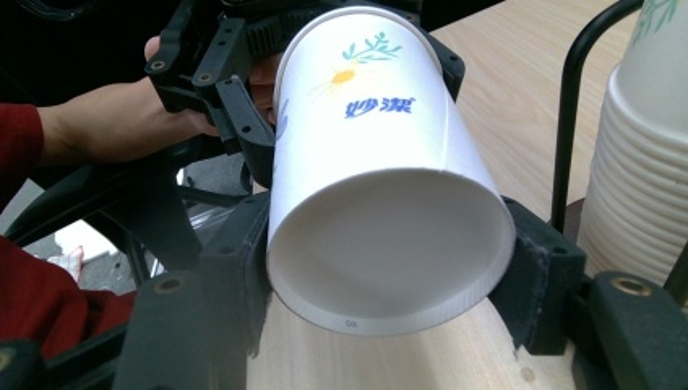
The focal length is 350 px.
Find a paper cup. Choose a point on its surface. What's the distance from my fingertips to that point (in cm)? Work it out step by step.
Where the fingertips would meet: pixel (371, 215), depth ~ 11.2 cm
Paper cup: pixel (393, 233), depth ~ 7.1 cm
Forward = object depth - fingertip depth = 7.1 - 11.2 = -4.1 cm
Right of the fingertips ~ 0.1 cm
Down from the fingertips ~ 0.1 cm
Straight-line distance = sqrt(forward**2 + right**2 + down**2) = sqrt((-4.1)**2 + 0.1**2 + 0.1**2) = 4.1 cm
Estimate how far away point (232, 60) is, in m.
0.149
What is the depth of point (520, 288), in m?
0.078
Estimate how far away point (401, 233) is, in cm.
7.1
